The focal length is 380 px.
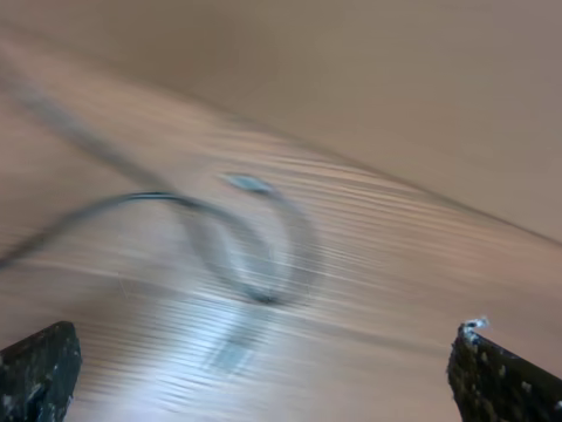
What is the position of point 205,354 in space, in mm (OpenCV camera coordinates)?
(-59, 112, 295)

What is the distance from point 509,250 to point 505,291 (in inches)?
1.97

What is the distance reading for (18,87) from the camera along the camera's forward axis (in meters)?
0.283

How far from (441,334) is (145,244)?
0.301 meters

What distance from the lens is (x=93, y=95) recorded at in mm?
304

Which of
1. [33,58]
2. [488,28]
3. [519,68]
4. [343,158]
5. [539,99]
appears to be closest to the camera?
[488,28]

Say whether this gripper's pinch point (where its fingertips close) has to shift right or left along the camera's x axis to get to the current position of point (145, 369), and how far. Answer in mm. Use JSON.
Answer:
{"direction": "left", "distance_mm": 96}

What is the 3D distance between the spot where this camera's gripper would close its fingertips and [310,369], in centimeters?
25.4

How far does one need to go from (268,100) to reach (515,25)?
18.0 cm

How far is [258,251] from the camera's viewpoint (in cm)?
33.0

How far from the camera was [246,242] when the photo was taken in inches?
12.90

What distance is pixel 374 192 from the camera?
0.392 m

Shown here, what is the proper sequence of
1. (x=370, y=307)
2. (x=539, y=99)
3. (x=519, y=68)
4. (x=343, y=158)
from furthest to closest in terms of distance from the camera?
(x=343, y=158) > (x=370, y=307) > (x=539, y=99) > (x=519, y=68)

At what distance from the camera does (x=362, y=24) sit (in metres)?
0.233

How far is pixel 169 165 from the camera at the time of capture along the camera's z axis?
0.316m

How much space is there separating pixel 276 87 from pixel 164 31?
9.3 cm

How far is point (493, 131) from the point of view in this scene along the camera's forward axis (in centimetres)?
30.8

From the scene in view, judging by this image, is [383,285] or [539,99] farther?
[383,285]

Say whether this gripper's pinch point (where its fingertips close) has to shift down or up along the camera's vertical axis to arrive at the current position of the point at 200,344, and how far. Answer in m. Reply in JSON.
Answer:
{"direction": "down", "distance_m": 0.070}

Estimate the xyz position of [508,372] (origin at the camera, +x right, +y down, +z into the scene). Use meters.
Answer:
(0.044, 0.031, 0.075)

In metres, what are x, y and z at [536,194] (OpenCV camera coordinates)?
(0.259, -0.017, 0.390)

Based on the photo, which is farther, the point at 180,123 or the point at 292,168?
the point at 292,168

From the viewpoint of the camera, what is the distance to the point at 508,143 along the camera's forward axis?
320mm

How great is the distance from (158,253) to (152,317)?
0.048m

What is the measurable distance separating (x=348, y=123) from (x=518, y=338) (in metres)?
0.313

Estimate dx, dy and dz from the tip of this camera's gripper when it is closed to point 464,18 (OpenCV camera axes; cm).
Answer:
(10.7, -14.3, 12.1)

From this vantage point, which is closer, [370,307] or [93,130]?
[93,130]
